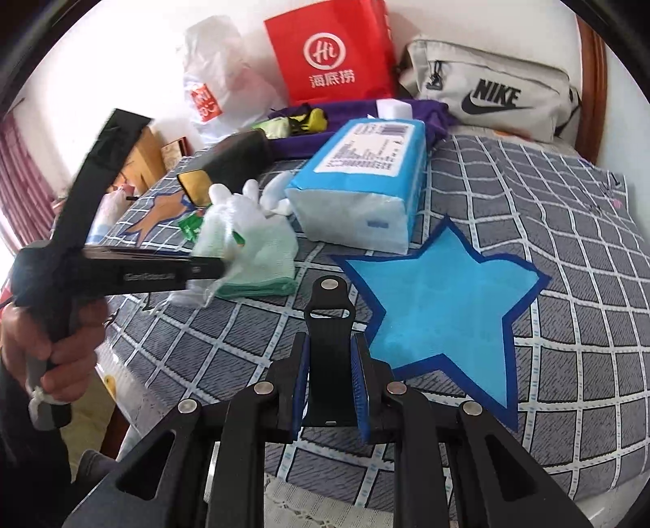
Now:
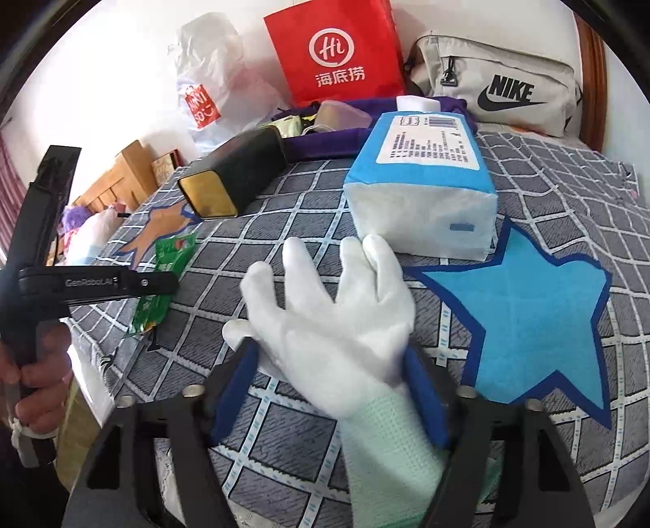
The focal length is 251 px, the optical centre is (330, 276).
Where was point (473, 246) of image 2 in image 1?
[392, 241]
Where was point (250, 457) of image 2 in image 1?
[199, 386]
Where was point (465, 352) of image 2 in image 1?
[364, 326]
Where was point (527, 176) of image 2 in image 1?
[486, 179]
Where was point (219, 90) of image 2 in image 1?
[220, 90]
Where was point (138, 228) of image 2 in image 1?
[143, 211]
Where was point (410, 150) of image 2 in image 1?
[345, 159]
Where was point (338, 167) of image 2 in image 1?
hidden
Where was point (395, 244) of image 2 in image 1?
[330, 237]
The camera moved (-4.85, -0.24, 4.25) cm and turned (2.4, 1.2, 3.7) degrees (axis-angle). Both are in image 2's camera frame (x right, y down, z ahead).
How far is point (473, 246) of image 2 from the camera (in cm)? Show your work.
Match in image 1: (392, 241)
Lens distortion: too large to triangulate
Estimated depth ≈ 13.6 cm
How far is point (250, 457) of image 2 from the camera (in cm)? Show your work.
Match in image 1: (199, 386)
Lens distortion: too large to triangulate
Estimated depth ≈ 9.6 cm
